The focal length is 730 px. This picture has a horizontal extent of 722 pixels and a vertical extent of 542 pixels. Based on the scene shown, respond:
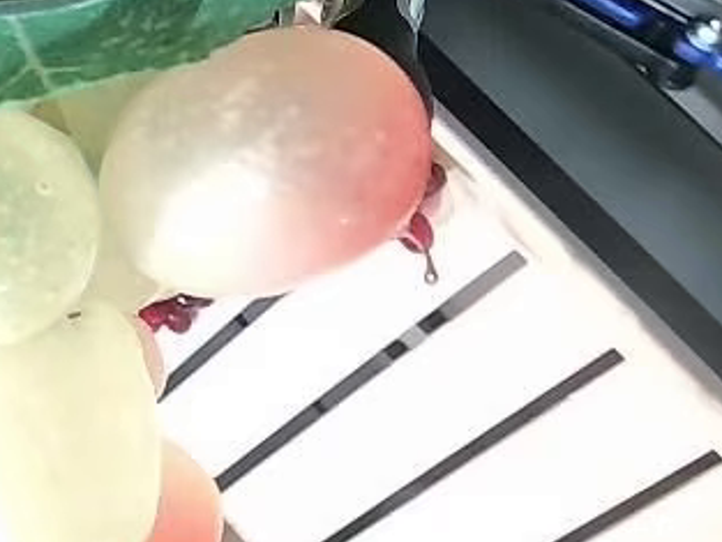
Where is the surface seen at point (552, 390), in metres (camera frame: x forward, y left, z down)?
(0.487, -0.110, 0.070)

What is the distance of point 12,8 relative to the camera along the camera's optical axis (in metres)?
0.071

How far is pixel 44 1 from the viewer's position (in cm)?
7.0

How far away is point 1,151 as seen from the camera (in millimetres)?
73

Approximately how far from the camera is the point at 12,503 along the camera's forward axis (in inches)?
3.12

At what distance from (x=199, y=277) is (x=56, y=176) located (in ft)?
0.071

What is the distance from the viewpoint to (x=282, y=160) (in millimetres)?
83

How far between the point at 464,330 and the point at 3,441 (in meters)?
0.418

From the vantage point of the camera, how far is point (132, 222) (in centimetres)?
8.1

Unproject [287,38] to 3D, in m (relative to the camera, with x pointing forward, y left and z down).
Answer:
(0.084, 0.008, -0.028)

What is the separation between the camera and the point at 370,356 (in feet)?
1.632

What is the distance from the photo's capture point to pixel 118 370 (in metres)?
0.087

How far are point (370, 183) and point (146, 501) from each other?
48 millimetres

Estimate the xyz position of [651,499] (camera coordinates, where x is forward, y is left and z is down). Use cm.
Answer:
(49.8, -16.5, 13.2)

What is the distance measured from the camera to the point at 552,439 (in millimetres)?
496
